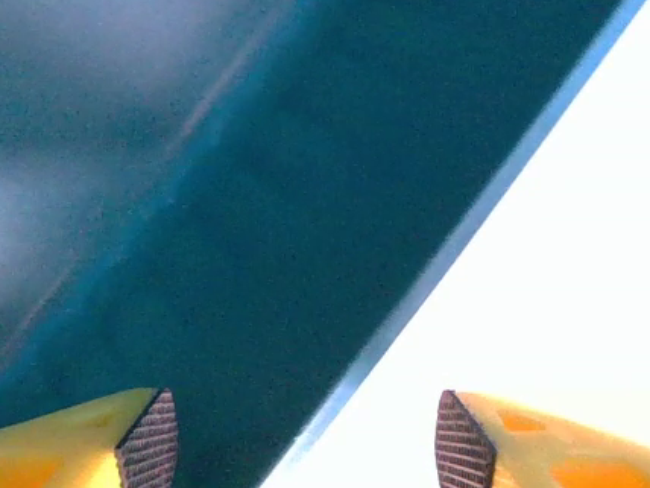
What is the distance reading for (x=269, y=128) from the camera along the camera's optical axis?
114 mm

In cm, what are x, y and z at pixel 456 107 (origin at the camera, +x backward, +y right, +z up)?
(-9.5, 2.1, 2.2)

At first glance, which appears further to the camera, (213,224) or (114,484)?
(213,224)

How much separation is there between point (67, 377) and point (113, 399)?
4.0 centimetres

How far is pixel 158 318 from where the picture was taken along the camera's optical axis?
0.111 metres

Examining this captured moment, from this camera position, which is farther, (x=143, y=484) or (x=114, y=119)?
(x=114, y=119)

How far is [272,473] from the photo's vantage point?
89mm

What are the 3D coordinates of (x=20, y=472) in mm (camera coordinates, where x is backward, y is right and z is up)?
(-66, -34, -25)

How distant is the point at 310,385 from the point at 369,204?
0.030 m

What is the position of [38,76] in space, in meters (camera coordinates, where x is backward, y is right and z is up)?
(-0.106, -0.053, 0.031)

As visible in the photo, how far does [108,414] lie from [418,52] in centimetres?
7.5

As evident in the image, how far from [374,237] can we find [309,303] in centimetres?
1.5

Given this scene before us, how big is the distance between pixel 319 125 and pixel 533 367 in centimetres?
16.2

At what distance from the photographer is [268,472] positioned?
3.50 inches

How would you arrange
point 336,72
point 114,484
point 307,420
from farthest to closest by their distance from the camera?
1. point 336,72
2. point 307,420
3. point 114,484

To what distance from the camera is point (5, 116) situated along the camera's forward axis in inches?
4.18

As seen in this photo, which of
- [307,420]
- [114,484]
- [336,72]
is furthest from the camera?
[336,72]

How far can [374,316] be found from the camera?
3.53 inches

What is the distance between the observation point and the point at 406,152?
0.097 meters

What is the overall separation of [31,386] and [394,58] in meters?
0.097

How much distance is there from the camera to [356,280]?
3.68 inches

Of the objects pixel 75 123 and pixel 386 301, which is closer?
pixel 386 301

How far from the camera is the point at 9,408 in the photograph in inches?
4.75
